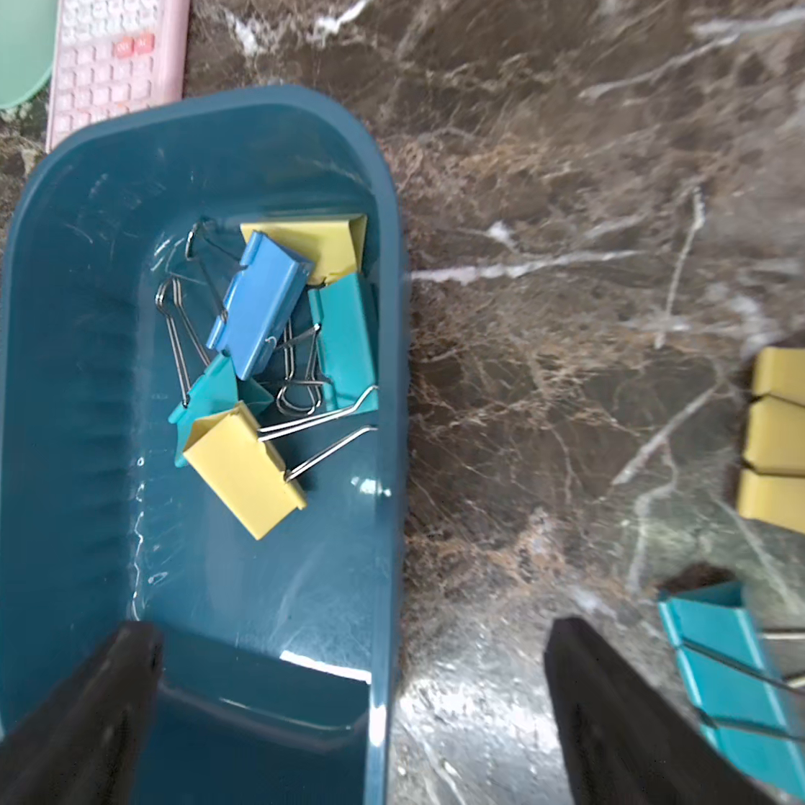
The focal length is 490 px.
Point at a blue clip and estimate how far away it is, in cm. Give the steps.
Position in the image: (259, 299)
Edges: (231, 358), (283, 249)
Apparent span = √((283 − 231)² + (358 − 249)²) = 121 px
Actual span ≈ 4.8 cm
Distance = focal length × actual span ÷ apparent span = 490 × 4.8 ÷ 121 = 19.4 cm
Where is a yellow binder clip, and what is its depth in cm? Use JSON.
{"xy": [230, 455], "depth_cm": 19.6}
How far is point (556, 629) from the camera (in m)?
0.093
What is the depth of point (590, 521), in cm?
17.5
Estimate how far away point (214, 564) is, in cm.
22.8
